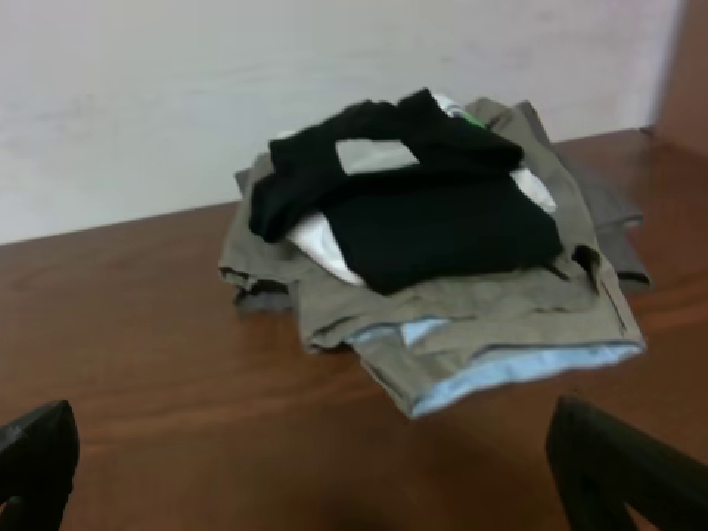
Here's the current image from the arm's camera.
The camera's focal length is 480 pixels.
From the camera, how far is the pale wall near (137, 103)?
51.3 cm
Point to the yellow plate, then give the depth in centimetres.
Not in the image
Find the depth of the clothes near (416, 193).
34.7 cm
